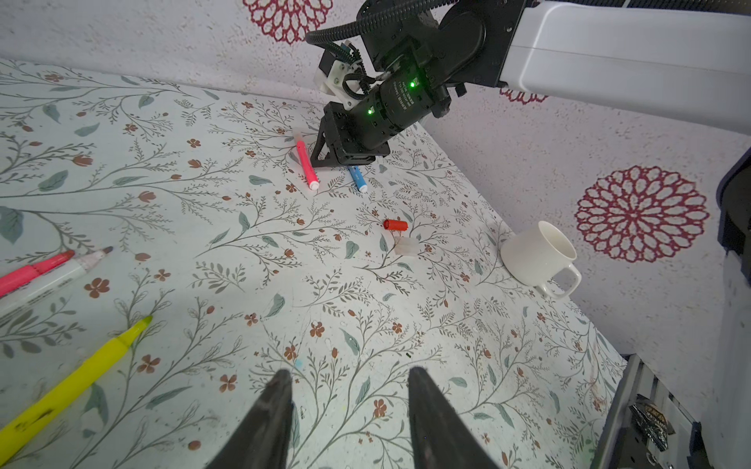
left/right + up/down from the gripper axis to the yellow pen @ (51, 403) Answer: 19.4 centimetres to the left and 8.2 centimetres down
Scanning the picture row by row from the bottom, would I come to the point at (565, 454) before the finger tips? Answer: yes
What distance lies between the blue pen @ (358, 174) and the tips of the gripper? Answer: ~39.9 centimetres
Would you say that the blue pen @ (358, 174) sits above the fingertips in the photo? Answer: yes
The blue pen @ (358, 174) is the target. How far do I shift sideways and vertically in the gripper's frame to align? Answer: 1.3 centimetres to the right and 3.7 centimetres down
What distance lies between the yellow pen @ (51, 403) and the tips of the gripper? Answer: ~21.6 centimetres
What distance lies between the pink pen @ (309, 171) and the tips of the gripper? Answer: ~34.8 centimetres
